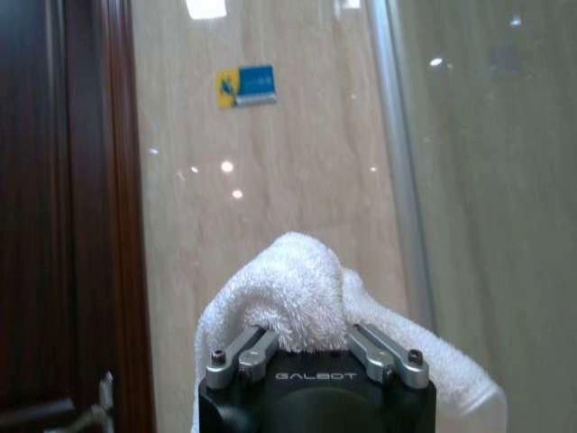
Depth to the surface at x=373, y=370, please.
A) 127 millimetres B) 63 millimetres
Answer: A)
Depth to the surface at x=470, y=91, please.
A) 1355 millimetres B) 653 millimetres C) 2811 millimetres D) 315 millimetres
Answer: B)
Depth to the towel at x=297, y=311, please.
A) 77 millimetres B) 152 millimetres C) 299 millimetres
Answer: B)
